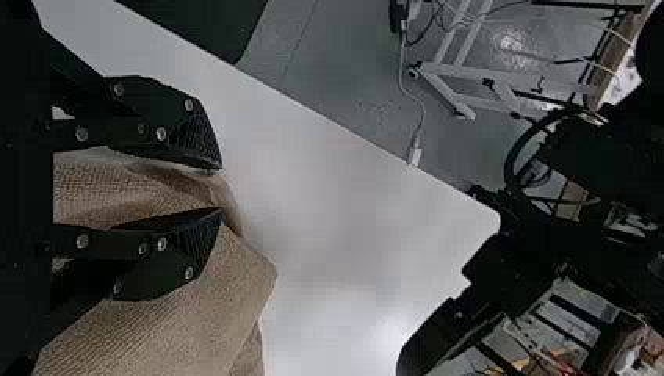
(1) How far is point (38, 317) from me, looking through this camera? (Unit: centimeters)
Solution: It's about 9.8 cm away.
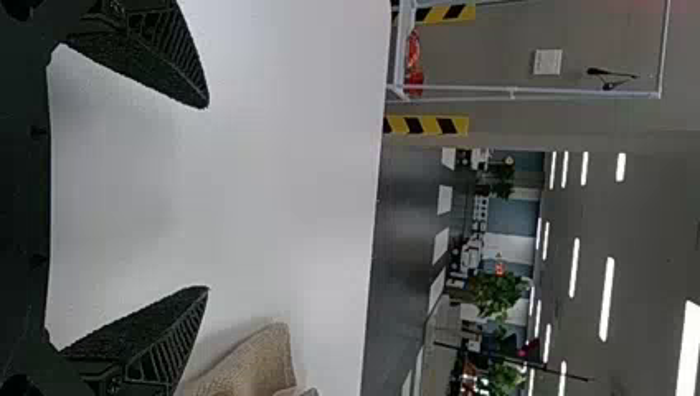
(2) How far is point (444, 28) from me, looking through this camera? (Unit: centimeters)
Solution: It's about 203.2 cm away.
